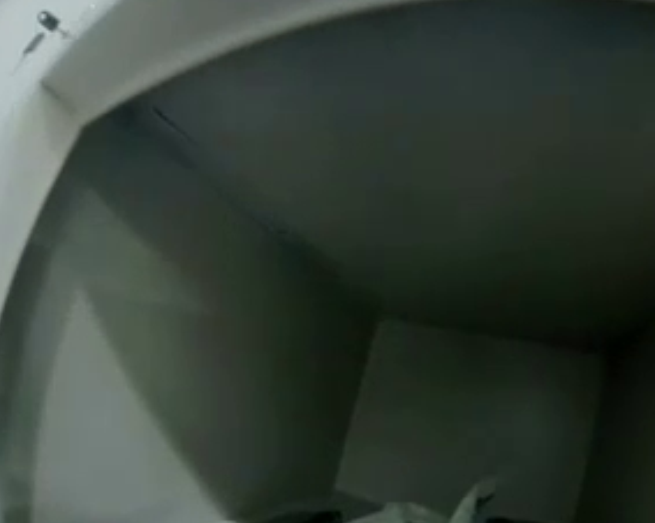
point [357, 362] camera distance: 42.6 cm
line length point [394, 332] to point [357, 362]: 6.2 cm
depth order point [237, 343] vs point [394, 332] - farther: Point [394, 332]
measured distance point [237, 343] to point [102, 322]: 10.4 cm
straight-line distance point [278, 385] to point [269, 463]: 7.7 cm
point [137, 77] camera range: 10.5 cm
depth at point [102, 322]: 17.9 cm
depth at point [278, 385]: 30.4 cm
